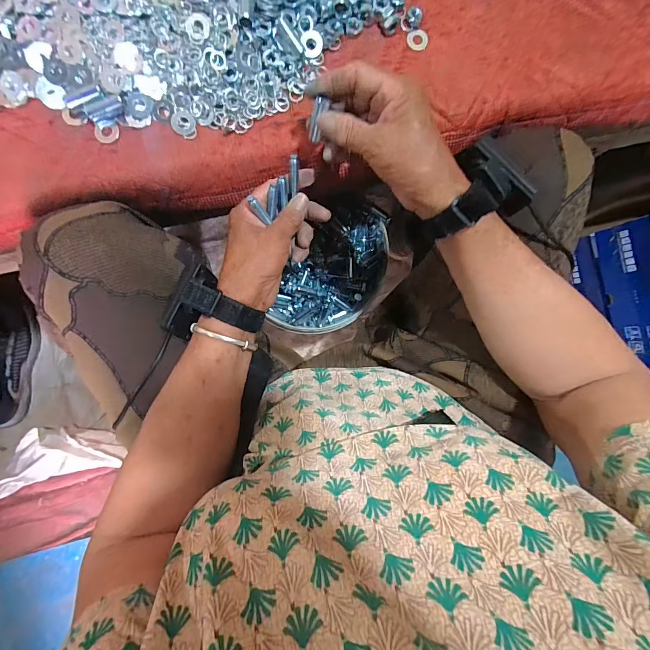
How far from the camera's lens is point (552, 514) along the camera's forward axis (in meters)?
0.219

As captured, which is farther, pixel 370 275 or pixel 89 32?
pixel 370 275

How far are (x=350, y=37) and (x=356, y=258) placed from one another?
0.930 ft

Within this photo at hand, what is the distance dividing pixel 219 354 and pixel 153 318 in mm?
73

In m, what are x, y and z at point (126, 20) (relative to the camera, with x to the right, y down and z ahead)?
(-0.179, -0.274, 0.318)

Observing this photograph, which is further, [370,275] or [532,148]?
[370,275]

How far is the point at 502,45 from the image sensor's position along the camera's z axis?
359 mm

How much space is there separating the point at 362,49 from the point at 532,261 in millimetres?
264

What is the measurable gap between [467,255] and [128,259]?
0.970 feet

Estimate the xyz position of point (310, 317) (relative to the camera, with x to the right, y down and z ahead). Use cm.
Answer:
(-2.4, -1.3, 59.4)

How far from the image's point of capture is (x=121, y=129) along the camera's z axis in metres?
0.328

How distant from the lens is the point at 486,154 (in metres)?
0.299

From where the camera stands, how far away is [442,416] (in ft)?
1.142

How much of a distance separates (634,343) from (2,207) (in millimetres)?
1006

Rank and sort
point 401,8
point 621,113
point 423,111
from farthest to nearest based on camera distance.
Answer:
point 621,113
point 401,8
point 423,111

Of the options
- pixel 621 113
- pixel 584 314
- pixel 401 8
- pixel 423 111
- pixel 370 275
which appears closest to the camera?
pixel 423 111

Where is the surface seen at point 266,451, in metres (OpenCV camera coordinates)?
(-0.052, 0.113, 0.315)

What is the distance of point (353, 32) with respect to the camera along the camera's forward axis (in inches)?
13.66

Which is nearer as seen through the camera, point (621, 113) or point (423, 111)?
point (423, 111)

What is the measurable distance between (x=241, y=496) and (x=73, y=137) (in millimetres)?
347

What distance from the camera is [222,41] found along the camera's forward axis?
322 millimetres

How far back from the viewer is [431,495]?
0.234m

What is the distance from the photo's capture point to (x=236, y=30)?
0.322m
